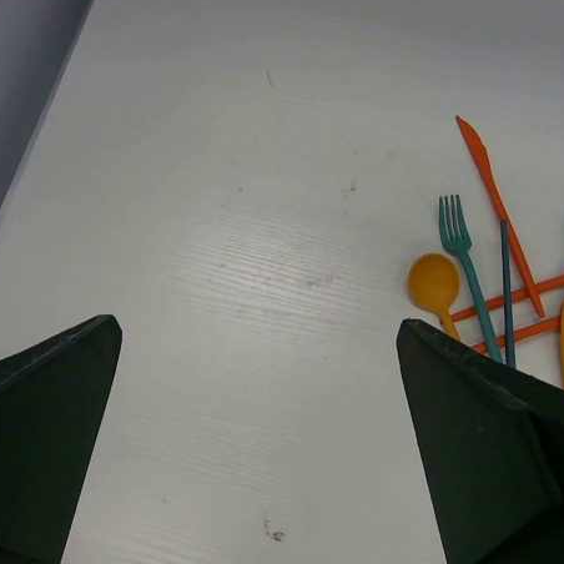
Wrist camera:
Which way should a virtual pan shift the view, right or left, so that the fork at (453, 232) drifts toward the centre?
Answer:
right
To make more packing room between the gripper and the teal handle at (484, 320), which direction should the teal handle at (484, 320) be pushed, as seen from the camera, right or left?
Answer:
right
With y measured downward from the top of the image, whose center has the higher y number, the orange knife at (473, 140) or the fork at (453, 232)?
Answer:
the fork
